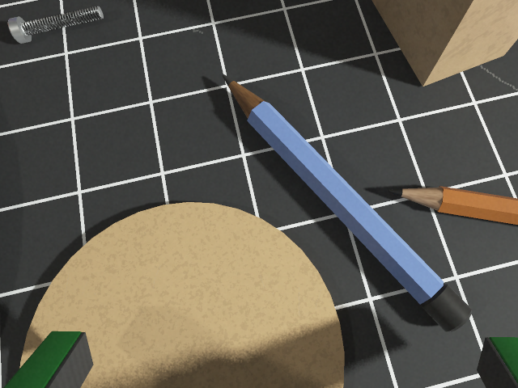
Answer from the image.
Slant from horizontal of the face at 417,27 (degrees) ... 90
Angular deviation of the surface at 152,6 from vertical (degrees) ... 90
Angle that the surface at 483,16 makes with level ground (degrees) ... 90
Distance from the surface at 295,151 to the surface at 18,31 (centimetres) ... 11.8
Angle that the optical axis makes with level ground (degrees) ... 73
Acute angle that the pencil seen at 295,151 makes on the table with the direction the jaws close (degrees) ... 48
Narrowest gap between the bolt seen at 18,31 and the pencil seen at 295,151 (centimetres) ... 5.7
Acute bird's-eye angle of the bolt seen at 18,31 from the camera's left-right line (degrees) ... 14
